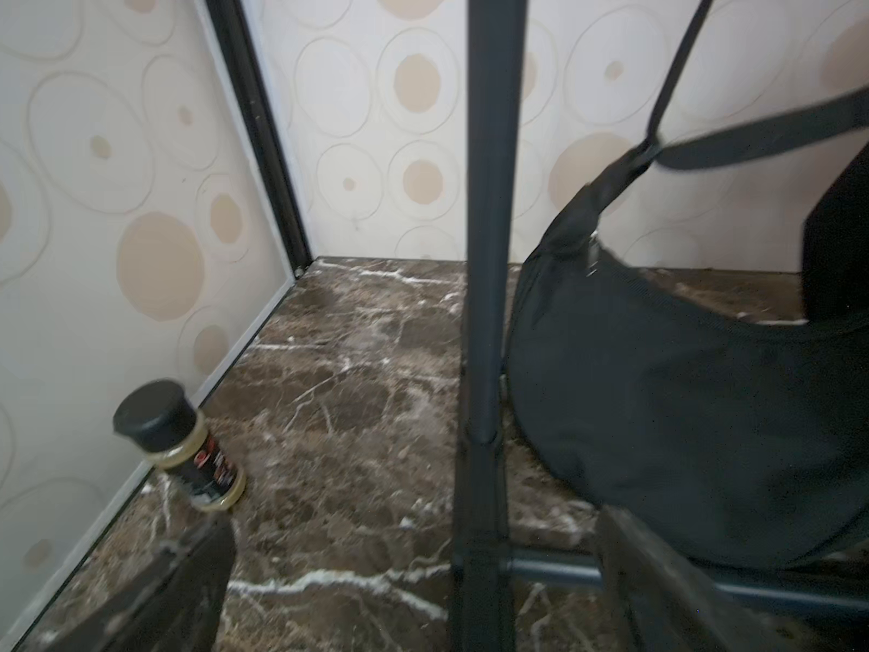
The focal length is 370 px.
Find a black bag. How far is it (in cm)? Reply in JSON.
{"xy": [689, 395], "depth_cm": 26.6}
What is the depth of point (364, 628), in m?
0.220
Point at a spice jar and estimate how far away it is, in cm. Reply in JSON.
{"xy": [181, 446], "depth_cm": 23.9}
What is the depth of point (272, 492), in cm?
29.1
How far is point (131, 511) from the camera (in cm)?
28.8
